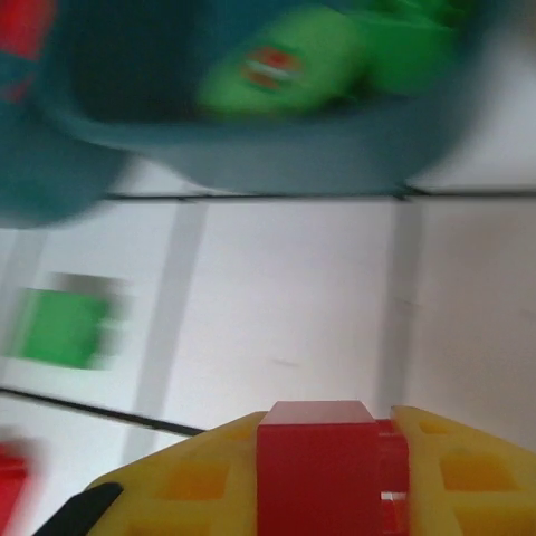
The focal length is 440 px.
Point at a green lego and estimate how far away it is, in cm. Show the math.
Position in the image: (59, 329)
Edges: (54, 365), (68, 292)
Span in pixels = √((68 − 54)² + (365 − 292)²) = 74 px
Actual span ≈ 3.1 cm
Distance = focal length × actual span / span in pixels = 440 × 3.1 / 74 = 18.4 cm
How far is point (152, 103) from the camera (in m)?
0.20
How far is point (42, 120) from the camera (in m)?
0.16
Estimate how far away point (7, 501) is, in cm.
18.1
